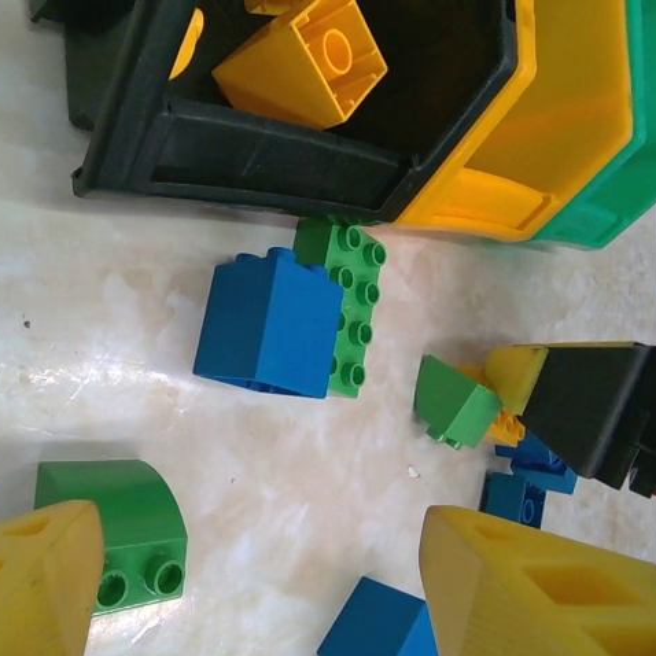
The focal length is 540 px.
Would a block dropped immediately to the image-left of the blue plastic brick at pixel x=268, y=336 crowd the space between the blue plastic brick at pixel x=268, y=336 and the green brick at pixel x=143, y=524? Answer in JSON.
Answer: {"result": "yes"}
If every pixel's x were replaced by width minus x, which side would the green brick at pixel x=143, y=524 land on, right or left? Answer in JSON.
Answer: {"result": "right"}
